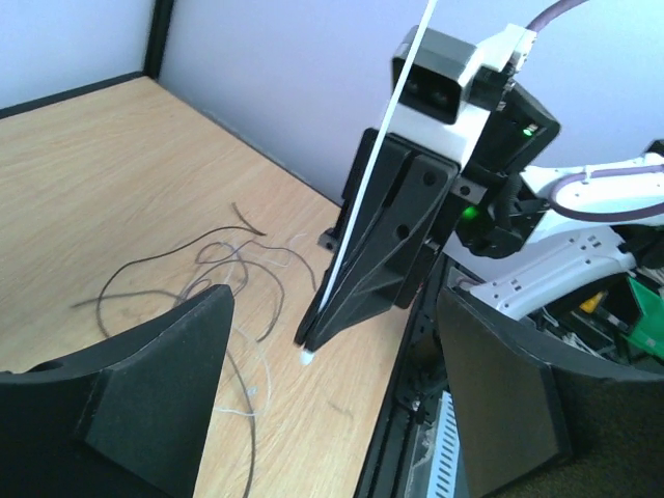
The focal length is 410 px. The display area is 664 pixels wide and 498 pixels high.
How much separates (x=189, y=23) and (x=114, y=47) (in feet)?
0.503

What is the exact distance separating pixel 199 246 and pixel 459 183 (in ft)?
1.555

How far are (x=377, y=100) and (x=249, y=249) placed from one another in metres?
0.378

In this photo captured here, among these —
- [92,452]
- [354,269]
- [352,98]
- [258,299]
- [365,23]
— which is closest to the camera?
[92,452]

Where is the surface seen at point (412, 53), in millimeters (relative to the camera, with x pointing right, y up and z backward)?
(40, 97, -200)

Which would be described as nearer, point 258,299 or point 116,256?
point 116,256

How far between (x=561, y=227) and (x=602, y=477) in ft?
1.213

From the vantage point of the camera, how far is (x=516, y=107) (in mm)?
268

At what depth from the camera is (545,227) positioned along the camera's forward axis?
1.204 feet

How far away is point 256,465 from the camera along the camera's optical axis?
453 millimetres

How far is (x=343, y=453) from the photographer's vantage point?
0.508 m

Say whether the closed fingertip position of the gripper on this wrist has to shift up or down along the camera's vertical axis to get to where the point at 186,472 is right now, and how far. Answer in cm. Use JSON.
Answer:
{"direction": "down", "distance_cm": 4.0}

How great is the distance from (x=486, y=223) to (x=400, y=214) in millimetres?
141

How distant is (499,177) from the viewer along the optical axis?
30.5cm

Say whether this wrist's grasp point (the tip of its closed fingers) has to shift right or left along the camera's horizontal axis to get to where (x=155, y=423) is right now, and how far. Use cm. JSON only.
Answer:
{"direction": "left", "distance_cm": 3.2}

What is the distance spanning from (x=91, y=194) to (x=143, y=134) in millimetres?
185

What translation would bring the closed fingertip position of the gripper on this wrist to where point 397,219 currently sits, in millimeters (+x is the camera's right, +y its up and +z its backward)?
(43, 35, -79)

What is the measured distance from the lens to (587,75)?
0.640 meters

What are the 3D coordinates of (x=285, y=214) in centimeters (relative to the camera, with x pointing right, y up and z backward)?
(-8.7, 6.7, -75.6)

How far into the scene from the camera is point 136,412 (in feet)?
0.257

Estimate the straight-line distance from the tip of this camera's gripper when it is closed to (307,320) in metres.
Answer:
0.071

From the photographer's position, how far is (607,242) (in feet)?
1.538

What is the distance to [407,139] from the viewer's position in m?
0.242

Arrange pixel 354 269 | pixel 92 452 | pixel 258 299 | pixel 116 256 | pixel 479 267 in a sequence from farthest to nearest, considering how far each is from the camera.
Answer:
pixel 479 267 > pixel 258 299 > pixel 116 256 > pixel 354 269 > pixel 92 452

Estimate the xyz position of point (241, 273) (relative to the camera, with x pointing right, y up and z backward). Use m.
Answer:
(-0.139, -0.035, -0.619)

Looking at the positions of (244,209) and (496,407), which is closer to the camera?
(496,407)

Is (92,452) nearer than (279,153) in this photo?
Yes
